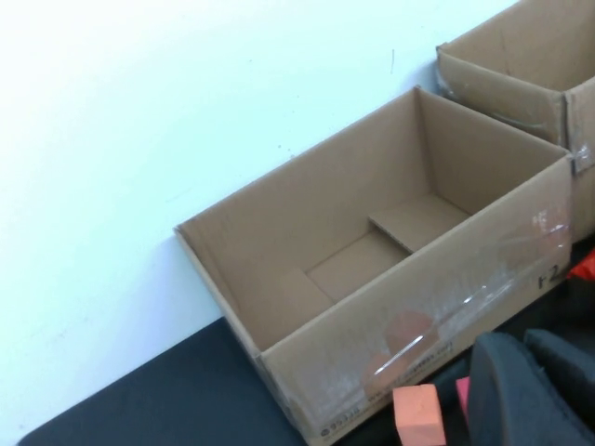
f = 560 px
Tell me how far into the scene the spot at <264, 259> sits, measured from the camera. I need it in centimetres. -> 62.3 centimetres.
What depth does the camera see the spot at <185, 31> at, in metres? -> The camera is 0.495 metres from the spot at <185, 31>.
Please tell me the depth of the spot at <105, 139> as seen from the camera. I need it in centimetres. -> Its depth is about 50.6 centimetres.
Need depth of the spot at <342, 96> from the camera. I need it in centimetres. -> Maybe 59.9 centimetres.
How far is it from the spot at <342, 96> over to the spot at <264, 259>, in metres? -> Looks like 0.197 metres.
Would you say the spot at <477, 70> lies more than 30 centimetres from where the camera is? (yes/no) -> Yes.
